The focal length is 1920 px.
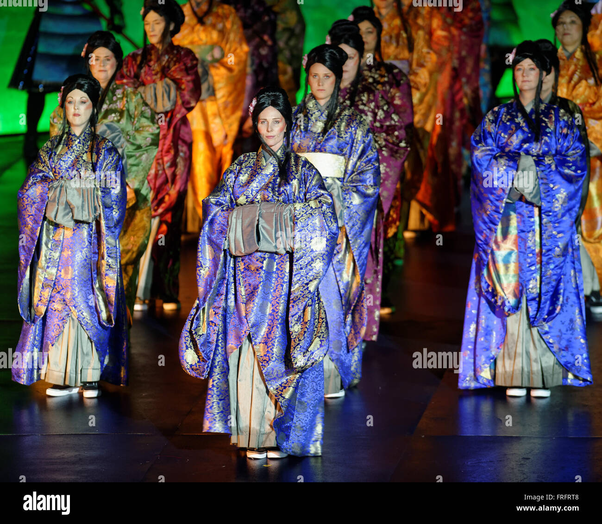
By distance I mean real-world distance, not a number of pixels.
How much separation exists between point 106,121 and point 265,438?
185 inches

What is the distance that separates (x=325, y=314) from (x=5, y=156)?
1337cm

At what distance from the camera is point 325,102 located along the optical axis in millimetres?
10948

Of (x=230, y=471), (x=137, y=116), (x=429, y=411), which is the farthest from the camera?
(x=137, y=116)

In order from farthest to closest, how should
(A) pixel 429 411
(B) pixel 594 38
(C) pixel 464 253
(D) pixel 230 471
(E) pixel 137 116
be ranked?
(C) pixel 464 253
(B) pixel 594 38
(E) pixel 137 116
(A) pixel 429 411
(D) pixel 230 471

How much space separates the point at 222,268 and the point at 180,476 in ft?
3.15

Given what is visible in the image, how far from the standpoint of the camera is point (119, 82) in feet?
47.8

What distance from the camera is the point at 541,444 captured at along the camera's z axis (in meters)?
9.08

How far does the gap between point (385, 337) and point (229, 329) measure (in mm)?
4658

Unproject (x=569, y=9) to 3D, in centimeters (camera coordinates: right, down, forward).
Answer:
(199, -187, 1427)

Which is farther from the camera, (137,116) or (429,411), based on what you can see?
(137,116)

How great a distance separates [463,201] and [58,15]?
718cm

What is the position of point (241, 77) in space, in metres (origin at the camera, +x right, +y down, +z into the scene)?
(-0.61, -1.92, 19.99)

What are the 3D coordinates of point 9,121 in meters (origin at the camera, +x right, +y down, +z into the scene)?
(-3.08, -1.49, 20.31)

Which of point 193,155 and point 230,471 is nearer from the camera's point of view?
point 230,471

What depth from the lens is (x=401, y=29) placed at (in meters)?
18.0

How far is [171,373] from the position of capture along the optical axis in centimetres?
1154

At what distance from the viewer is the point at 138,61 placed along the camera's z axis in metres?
14.7

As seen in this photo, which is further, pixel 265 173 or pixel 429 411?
pixel 429 411

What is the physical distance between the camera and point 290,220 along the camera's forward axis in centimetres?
843

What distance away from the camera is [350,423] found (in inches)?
385

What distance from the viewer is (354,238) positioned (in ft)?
36.2

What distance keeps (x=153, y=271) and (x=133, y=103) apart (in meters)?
2.22
